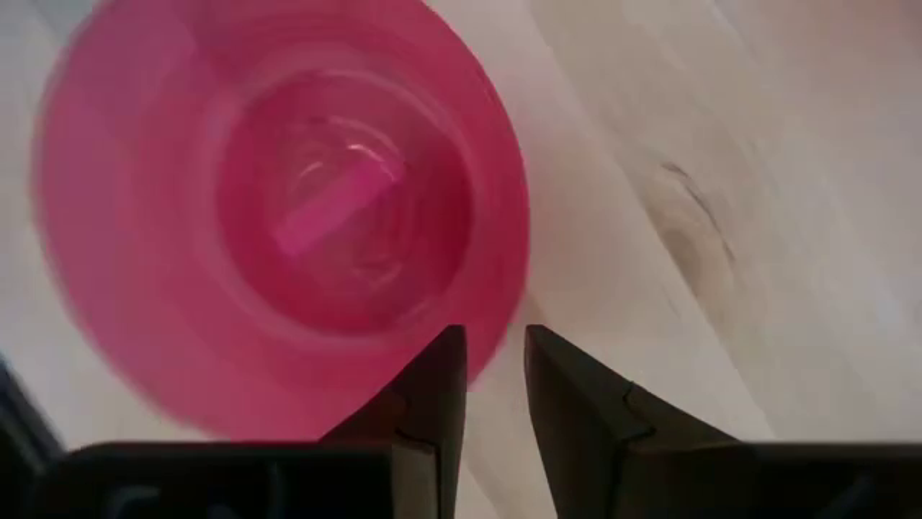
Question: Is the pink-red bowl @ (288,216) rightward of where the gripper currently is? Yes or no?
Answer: no

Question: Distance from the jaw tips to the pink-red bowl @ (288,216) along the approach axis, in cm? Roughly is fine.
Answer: 5

